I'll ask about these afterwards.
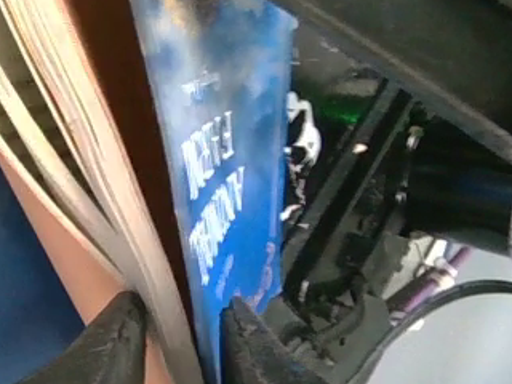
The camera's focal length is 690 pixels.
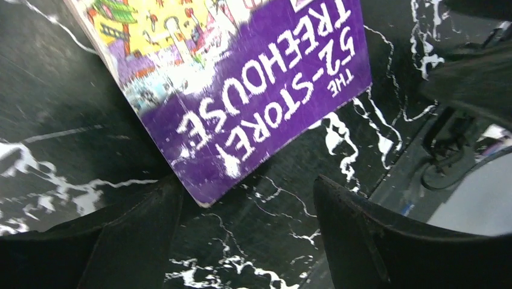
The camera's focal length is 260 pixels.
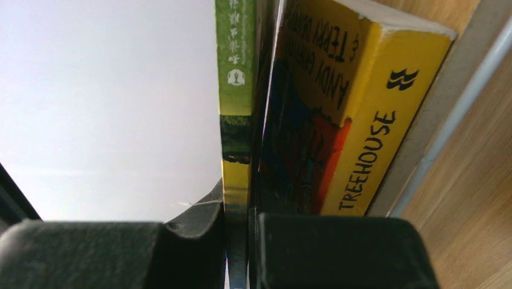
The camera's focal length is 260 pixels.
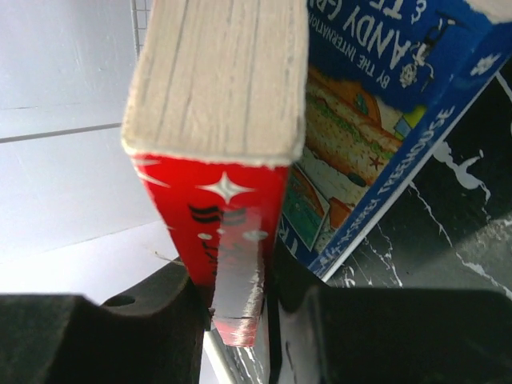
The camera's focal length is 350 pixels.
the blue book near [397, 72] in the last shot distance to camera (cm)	11
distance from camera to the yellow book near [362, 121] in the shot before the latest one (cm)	8
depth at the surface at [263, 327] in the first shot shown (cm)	12
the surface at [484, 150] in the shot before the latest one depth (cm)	23
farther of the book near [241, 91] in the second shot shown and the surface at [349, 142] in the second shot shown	surface at [349, 142] in the second shot shown
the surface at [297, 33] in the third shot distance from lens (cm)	15
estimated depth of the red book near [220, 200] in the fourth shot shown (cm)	6
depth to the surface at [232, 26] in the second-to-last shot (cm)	6
